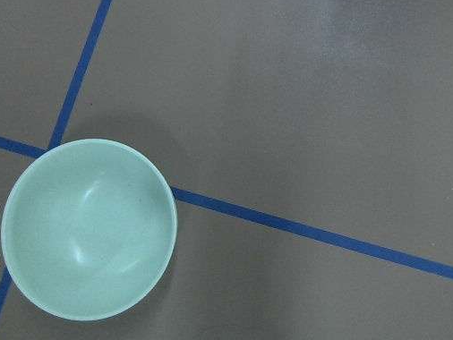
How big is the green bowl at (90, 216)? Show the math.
Actual size ≈ 13.3 cm
Edge pixels: (23, 294), (153, 165)
Apparent size = √((153 - 23)² + (294 - 165)²) = 183 px
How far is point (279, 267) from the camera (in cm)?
36.1
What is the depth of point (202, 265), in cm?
36.2
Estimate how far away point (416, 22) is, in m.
0.39
